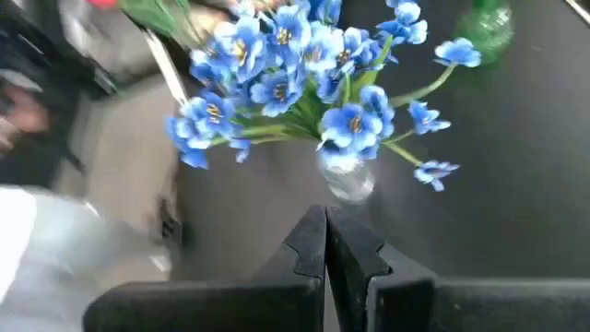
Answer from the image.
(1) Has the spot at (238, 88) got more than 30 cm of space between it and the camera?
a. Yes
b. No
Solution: b
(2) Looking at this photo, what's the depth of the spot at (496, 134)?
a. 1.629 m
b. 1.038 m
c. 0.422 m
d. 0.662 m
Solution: c
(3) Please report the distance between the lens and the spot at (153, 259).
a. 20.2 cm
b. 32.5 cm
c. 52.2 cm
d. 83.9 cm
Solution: c
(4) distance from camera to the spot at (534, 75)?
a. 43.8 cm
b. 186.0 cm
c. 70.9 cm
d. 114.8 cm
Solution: a
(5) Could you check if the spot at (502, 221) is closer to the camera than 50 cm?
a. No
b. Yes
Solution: b
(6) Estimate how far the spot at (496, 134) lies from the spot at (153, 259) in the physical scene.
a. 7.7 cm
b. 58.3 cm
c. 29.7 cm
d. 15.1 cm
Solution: b
